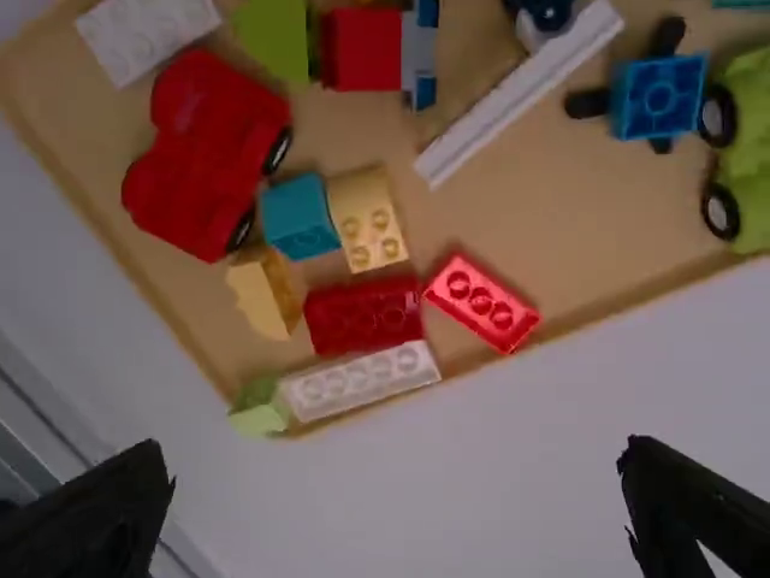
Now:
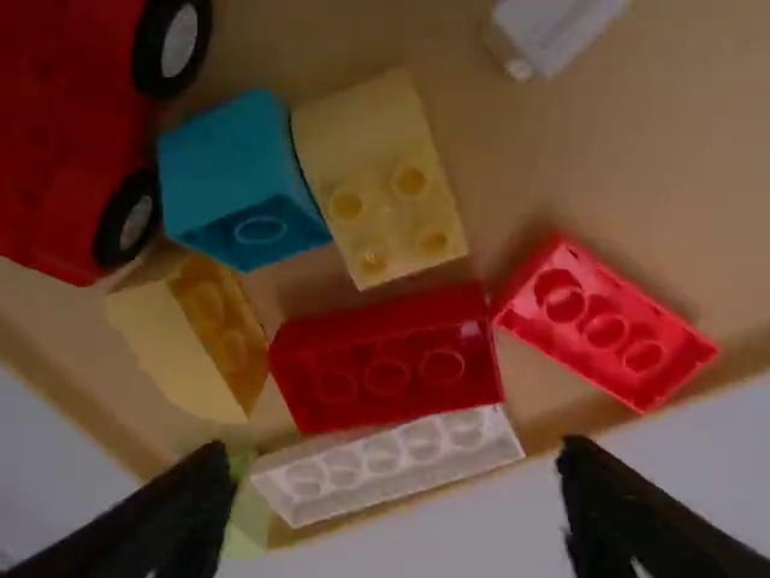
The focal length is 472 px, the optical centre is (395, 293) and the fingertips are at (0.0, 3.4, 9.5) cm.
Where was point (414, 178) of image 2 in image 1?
[382, 220]
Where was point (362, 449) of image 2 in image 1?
[348, 371]
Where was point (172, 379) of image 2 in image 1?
[255, 314]
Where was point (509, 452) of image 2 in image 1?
[431, 376]
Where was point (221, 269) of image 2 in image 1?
[281, 259]
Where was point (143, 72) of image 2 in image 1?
[263, 167]
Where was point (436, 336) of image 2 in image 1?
[390, 300]
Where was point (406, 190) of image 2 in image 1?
[379, 225]
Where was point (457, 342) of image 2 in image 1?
[402, 304]
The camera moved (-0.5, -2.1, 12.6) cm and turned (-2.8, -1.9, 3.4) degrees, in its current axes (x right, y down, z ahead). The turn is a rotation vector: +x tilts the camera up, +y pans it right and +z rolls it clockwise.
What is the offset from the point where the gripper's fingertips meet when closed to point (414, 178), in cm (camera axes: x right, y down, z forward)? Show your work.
In image 1: (382, 220)
Lens distortion: small, but there's too little parallax to triangulate reliably
Depth: about 11.3 cm
Right of the camera = (x - centre x) * depth / focal length = (414 - 395) * 11.3 / 472 = 0.5 cm
Down from the camera = (y - centre y) * depth / focal length = (178 - 293) * 11.3 / 472 = -2.8 cm
Offset = (right, down, depth) - fingertips = (0.5, -2.8, 11.3) - (0.0, 3.4, 9.5) = (0.5, -6.2, 1.8) cm
Between the fingers? no
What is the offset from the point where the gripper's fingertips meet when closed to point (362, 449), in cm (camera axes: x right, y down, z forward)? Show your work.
In image 1: (348, 371)
Lens distortion: small
With the camera's turn undone = (348, 371) rotated by (2.8, 1.9, -3.4) degrees = (368, 349)
Disparity in y = 349 - 449 = -100 px
Pixels from centre = 349 - 293 = 56 px
Depth = (focal length * move down - pixels from centre * move ahead) / disparity = (472 * (-2.1) - 56 * 12.6) / (-100) = (-991.2 - 705.6) / (-100) = -1696.8 / (-100) = 17.0 cm
Right of the camera = (x - centre x) * depth / focal length = (362 - 395) * 17.0 / 472 = -1.2 cm
Down from the camera = (y - centre y) * depth / focal length = (449 - 293) * 17.0 / 472 = 5.6 cm
Offset = (right, down, depth) - fingertips = (-1.2, 5.6, 17.0) - (0.0, 3.4, 9.5) = (-1.2, 2.2, 7.5) cm
Between the fingers? no
